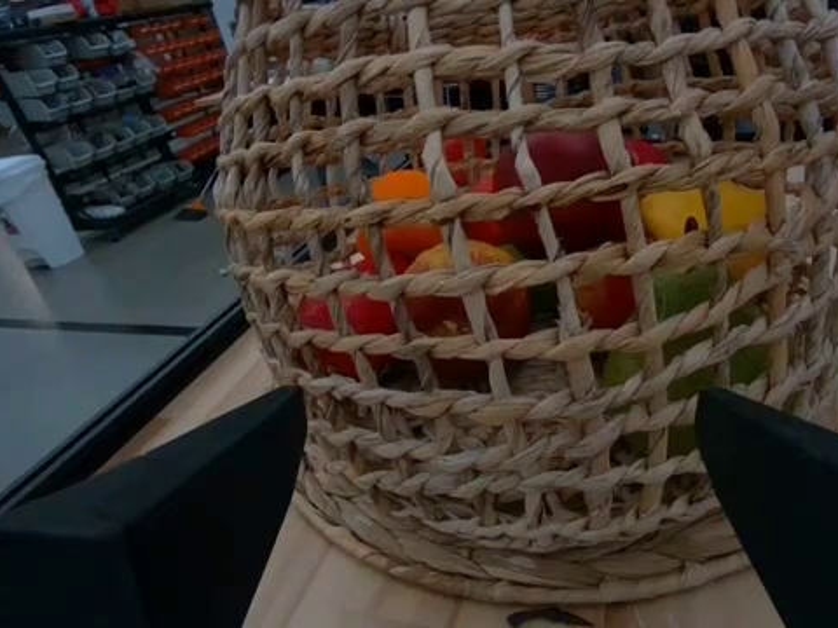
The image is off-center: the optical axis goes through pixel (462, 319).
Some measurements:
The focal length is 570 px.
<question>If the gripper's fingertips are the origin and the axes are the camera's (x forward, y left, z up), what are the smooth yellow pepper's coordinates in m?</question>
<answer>(0.085, -0.062, 0.057)</answer>
